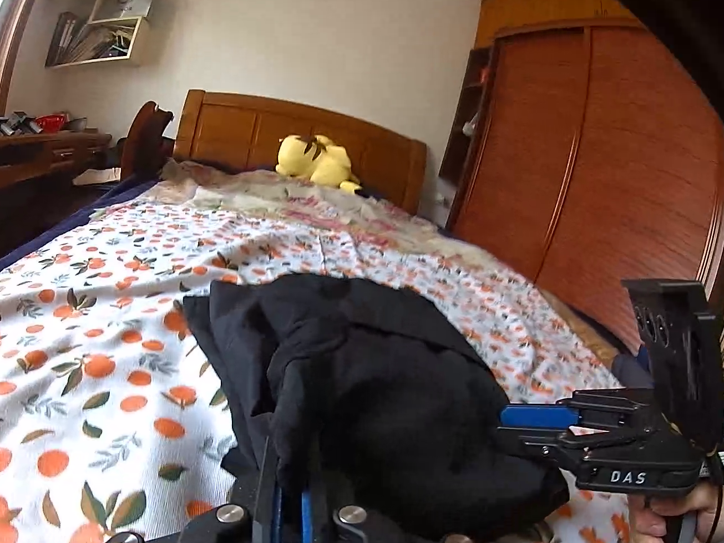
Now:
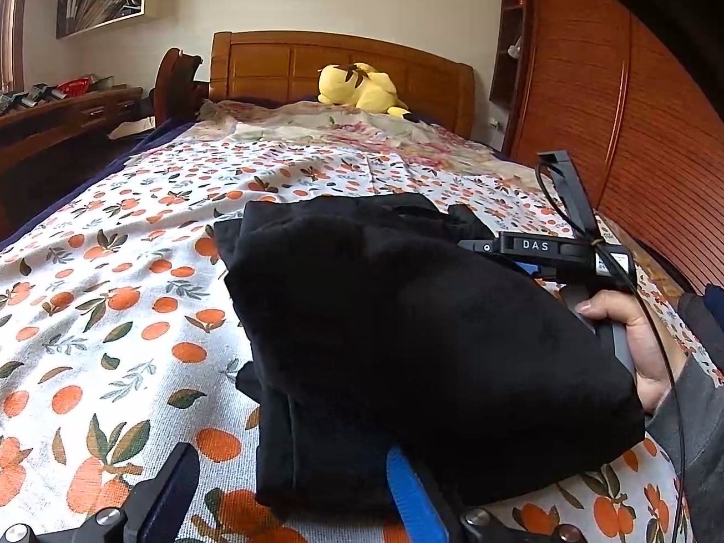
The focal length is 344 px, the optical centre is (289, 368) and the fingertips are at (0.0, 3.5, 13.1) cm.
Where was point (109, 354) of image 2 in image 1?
[89, 422]
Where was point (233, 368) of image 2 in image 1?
[209, 445]
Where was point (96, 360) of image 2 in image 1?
[78, 427]
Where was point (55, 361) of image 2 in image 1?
[35, 423]
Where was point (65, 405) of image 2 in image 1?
[52, 468]
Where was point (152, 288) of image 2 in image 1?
[125, 359]
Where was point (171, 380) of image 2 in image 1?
[157, 453]
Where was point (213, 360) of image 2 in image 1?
[191, 437]
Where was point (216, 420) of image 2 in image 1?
[200, 493]
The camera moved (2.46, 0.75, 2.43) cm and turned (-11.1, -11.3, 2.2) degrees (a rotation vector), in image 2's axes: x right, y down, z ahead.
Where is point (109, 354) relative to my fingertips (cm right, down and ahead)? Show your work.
Match in image 1: (89, 422)
Lens distortion: too large to triangulate
Depth by eye: about 18.5 cm
Right of the camera: about -10.8 cm
Down from the camera: about -0.8 cm
From the fingertips = (right, down, depth) - fingertips = (-10.8, -0.8, 18.5) - (0.0, 3.5, 13.1) = (-10.8, -4.3, 5.4) cm
Would the fingertips close on that exact spot? no
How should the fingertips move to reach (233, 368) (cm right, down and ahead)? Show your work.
Match in image 1: (209, 445)
Lens distortion: small
Without the rotation = (209, 445) rotated by (11.1, 11.3, -2.2) degrees = (281, 377)
Shift in x = 281 - 233 = 48 px
Pixels from centre = 281 - 289 = -8 px
Depth = (focal length * move right - pixels from centre * move ahead) / shift = (344 * 2.46 - (-8) * 2.43) / 48 = (846.24 - (-19.44)) / 48 = 865.68 / 48 = 18.0 cm
Right of the camera = (x - centre x) * depth / focal length = (233 - 289) * 18.0 / 344 = -2.9 cm
Down from the camera = (y - centre y) * depth / focal length = (368 - 368) * 18.0 / 344 = 0.0 cm
From the fingertips = (right, down, depth) - fingertips = (-2.9, 0.0, 18.0) - (0.0, 3.5, 13.1) = (-2.9, -3.5, 4.9) cm
Would the fingertips close on that exact spot? no
